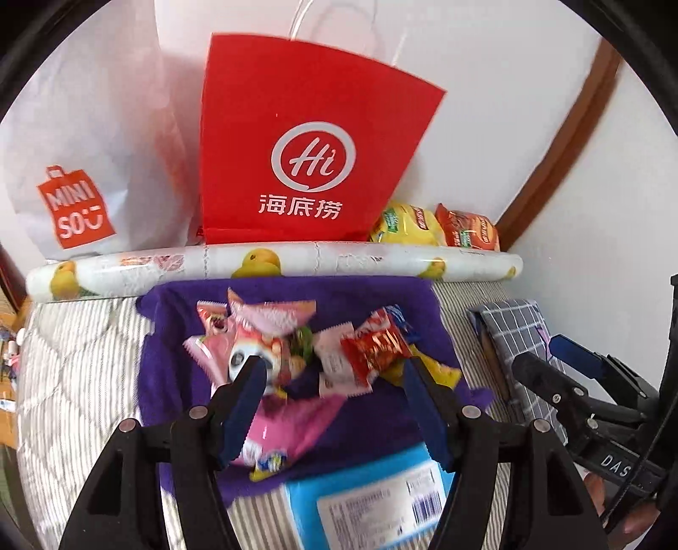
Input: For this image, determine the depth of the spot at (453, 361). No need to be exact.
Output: 299 millimeters
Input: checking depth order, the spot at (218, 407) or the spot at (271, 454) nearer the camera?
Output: the spot at (218, 407)
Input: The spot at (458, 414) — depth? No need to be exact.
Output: 73 millimeters
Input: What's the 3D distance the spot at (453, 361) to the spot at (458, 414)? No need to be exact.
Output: 255 millimeters
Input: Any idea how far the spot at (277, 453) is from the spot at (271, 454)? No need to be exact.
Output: 4 millimeters
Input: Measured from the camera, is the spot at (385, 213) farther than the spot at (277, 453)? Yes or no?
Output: yes
